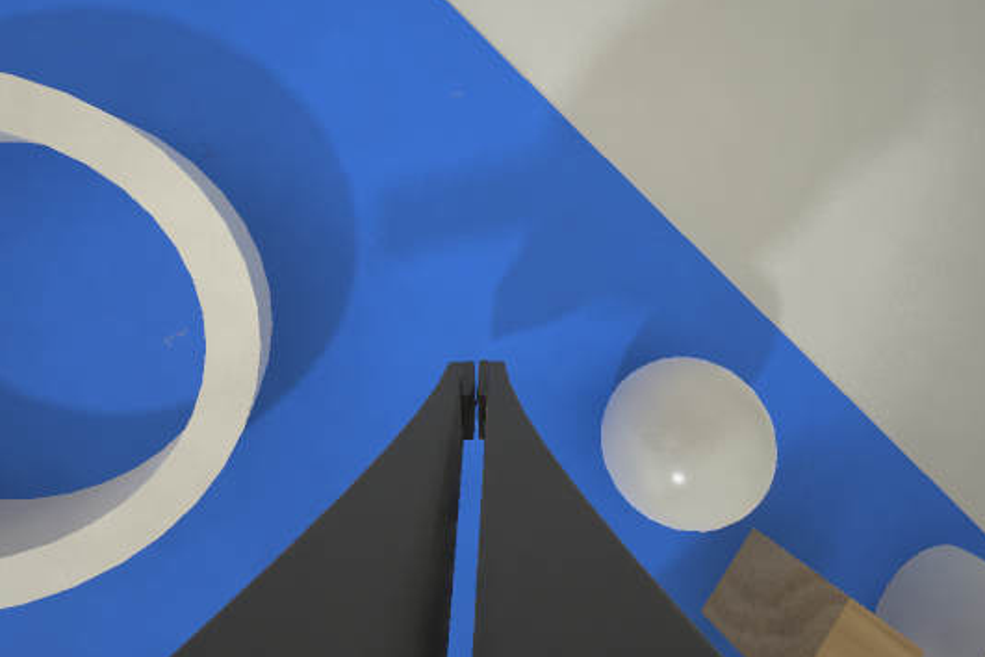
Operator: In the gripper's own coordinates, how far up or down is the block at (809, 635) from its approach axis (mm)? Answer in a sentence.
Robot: You need 75 millimeters down.
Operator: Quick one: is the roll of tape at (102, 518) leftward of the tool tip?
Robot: Yes
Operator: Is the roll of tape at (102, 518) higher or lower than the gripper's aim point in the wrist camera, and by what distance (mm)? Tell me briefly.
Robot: 10 millimeters down relative to the gripper axis.
